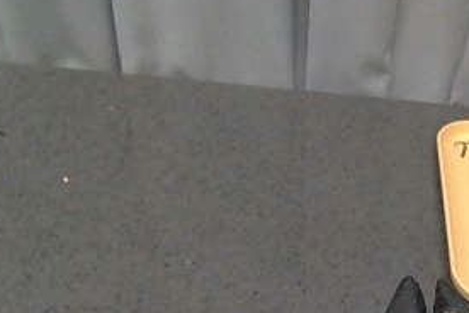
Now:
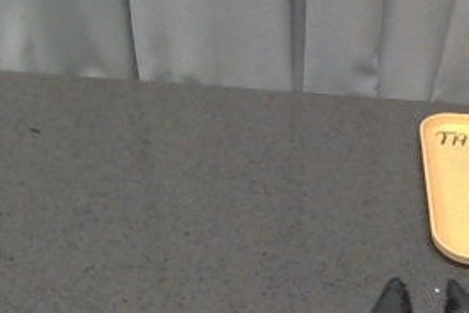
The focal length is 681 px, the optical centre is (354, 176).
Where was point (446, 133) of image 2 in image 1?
[466, 144]
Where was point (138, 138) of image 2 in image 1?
[116, 144]
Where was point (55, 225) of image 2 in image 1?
[13, 252]
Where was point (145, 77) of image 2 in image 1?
[128, 69]
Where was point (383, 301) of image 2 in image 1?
on the gripper
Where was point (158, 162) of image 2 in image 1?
[138, 174]
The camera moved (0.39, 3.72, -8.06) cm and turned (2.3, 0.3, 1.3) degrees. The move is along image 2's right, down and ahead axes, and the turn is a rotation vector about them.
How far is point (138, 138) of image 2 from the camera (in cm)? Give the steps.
Same point in image 1: (116, 144)
Lens distortion: small
Without the rotation = (116, 144) rotated by (-2.3, -0.3, -1.3) degrees = (112, 177)
Parallax in y = 177 - 138 = 39 px
Pixels from centre = 177 - 176 = 1 px
Depth = (focal length * move down - pixels from centre * move ahead) / parallax = (681 * 3.72 - 1 * (-8.06)) / 39 = (2533.32 - (-8.06)) / 39 = 2541.38 / 39 = 65.2 cm
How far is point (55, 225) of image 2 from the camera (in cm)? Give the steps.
Same point in image 1: (13, 252)
Lens distortion: small
Without the rotation = (13, 252) rotated by (-2.3, -0.3, -1.3) degrees = (9, 288)
Parallax in y = 288 - 225 = 63 px
Pixels from centre = 288 - 176 = 112 px
Depth = (focal length * move down - pixels from centre * move ahead) / parallax = (681 * 3.72 - 112 * (-8.06)) / 63 = (2533.32 - (-902.72)) / 63 = 3436.04 / 63 = 54.5 cm
